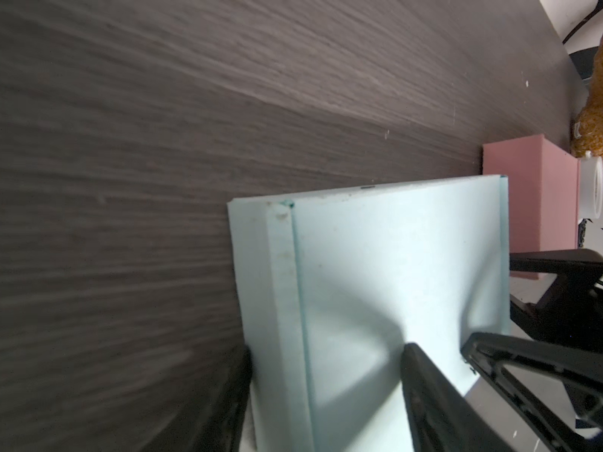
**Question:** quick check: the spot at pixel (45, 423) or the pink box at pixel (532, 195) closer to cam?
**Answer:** spot at pixel (45, 423)

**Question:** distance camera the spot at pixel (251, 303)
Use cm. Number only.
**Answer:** 8.8

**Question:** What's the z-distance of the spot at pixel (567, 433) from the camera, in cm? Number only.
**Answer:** 9.8

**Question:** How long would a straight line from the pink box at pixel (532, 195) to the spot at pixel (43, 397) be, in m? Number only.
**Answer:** 0.275

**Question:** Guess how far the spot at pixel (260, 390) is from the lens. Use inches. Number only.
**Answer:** 3.6

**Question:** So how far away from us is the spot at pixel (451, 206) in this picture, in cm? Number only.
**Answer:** 10.5

